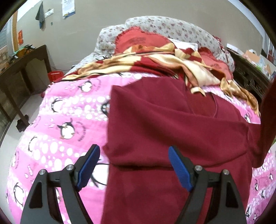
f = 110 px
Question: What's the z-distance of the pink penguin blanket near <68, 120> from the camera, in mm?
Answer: 214 mm.

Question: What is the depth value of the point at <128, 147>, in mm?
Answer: 166 mm.

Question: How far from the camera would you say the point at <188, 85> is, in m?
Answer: 0.258 m.

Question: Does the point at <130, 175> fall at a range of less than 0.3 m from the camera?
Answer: Yep.

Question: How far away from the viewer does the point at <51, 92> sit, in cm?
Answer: 26.7 cm.

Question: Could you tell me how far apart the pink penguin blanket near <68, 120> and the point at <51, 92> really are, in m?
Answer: 0.166 m.

